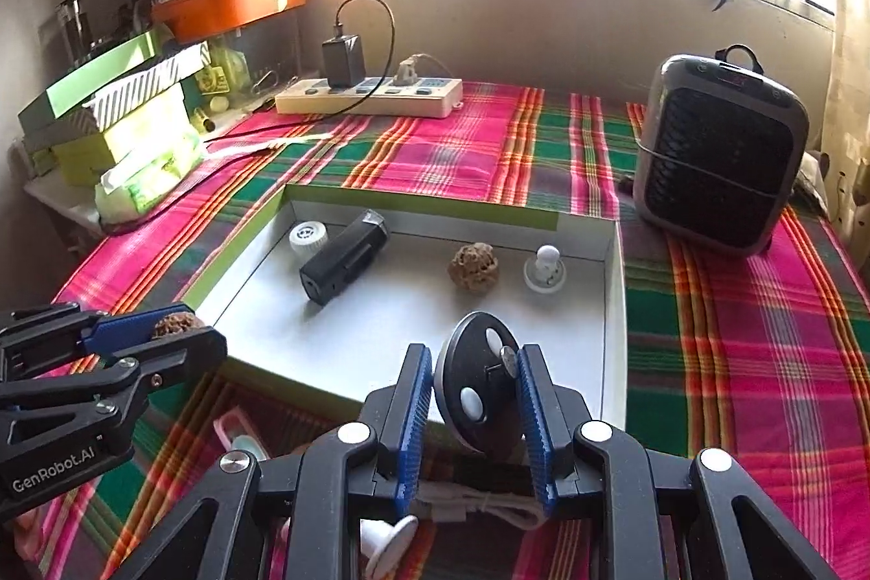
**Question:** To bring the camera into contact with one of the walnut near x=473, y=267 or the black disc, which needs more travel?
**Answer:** the walnut

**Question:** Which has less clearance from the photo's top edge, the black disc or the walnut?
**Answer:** the walnut

